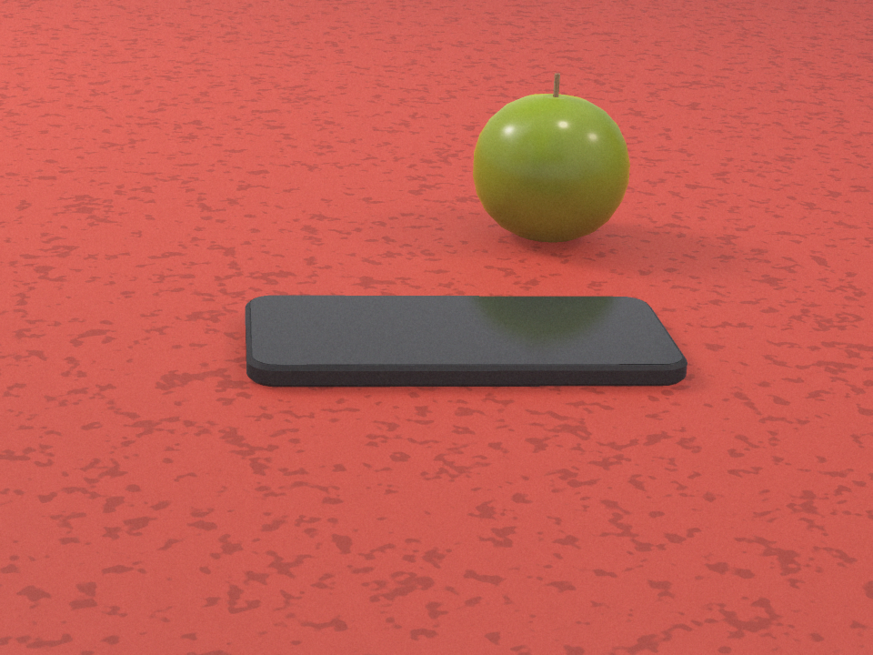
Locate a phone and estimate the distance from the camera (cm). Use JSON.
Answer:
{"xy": [458, 341], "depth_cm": 61.9}

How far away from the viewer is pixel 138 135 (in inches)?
35.92

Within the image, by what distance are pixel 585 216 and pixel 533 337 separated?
126 mm

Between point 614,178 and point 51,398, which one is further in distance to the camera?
point 614,178

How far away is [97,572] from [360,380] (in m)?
0.153

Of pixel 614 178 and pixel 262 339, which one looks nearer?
pixel 262 339

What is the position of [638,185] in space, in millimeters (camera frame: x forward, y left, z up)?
(861, -102, 72)

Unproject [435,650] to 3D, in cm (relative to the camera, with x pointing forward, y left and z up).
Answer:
(43.4, 0.0, -8.2)

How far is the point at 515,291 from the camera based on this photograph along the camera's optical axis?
699 mm

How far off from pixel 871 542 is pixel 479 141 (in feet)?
1.013

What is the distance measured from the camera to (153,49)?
112.5 cm

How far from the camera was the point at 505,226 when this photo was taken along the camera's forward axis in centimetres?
75.5

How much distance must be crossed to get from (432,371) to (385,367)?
1.7cm

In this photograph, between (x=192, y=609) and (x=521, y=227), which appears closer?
(x=192, y=609)

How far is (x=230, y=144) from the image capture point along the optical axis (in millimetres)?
903

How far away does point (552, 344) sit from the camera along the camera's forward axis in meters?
0.620

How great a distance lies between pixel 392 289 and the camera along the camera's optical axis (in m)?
0.695

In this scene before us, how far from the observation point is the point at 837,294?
713mm
